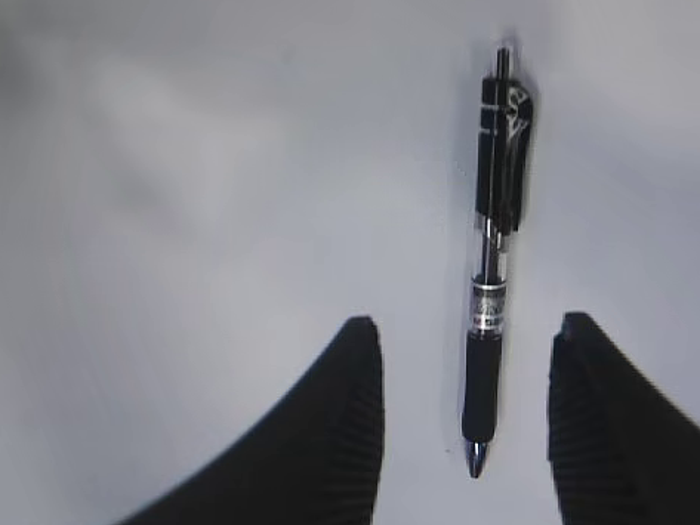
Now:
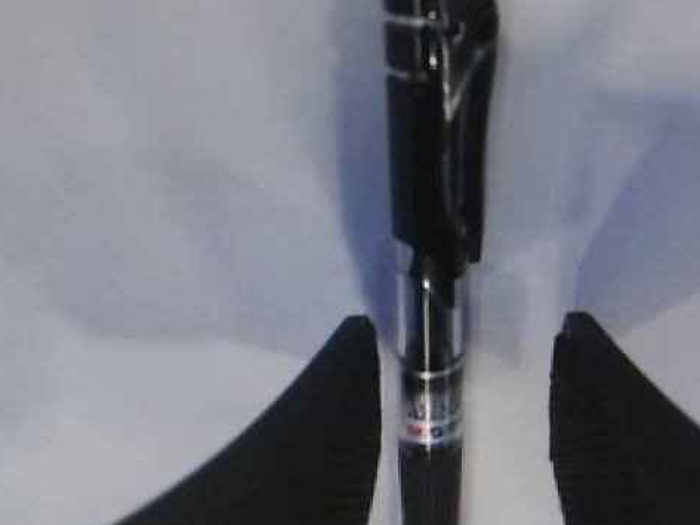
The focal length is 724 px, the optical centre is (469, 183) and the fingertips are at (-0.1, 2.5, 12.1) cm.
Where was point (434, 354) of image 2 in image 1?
[490, 275]
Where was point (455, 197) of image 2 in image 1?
[507, 194]
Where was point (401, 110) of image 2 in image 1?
[485, 148]
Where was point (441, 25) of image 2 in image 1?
[506, 109]
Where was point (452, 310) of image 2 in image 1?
[502, 254]
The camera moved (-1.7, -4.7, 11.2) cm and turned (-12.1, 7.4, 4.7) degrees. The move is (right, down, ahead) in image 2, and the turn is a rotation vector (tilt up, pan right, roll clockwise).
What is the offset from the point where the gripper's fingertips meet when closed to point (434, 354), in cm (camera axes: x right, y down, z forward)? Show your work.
Same point in image 1: (490, 275)
Lens distortion: small
Corrected for the turn = (490, 275) rotated by (12.1, -7.4, -4.7) degrees = (397, 123)
Shift in y = 123 - 354 = -231 px
Pixels from centre = 123 - 183 = -60 px
Depth = (focal length × move down - pixels from centre × move ahead) / shift = (724 × (-4.7) - (-60) × 11.2) / (-231) = (-3402.8 - (-672)) / (-231) = -2730.8 / (-231) = 11.8 cm
Right of the camera = (x - centre x) × depth / focal length = (434 - 469) × 11.8 / 724 = -0.6 cm
Down from the camera = (y - centre y) × depth / focal length = (354 - 183) × 11.8 / 724 = 2.8 cm
From the fingertips = (right, down, depth) - fingertips = (-0.6, 2.8, 11.8) - (-0.1, 2.5, 12.1) = (-0.5, 0.3, -0.3) cm
Between the fingers? yes
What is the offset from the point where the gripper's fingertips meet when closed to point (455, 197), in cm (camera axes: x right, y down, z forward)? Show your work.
Same point in image 1: (507, 194)
Lens distortion: small
Corrected for the turn = (507, 194) rotated by (12.1, -7.4, -4.7) degrees = (407, 40)
Shift in y = 40 - 197 = -157 px
Pixels from centre = 40 - 183 = -143 px
Depth = (focal length × move down - pixels from centre × move ahead) / shift = (724 × (-4.7) - (-143) × 11.2) / (-157) = (-3402.8 - (-1601.6)) / (-157) = -1801.2 / (-157) = 11.5 cm
Right of the camera = (x - centre x) × depth / focal length = (455 - 469) × 11.5 / 724 = -0.2 cm
Down from the camera = (y - centre y) × depth / focal length = (197 - 183) × 11.5 / 724 = 0.2 cm
From the fingertips = (right, down, depth) - fingertips = (-0.2, 0.2, 11.5) - (-0.1, 2.5, 12.1) = (-0.1, -2.3, -0.6) cm
Between the fingers? no
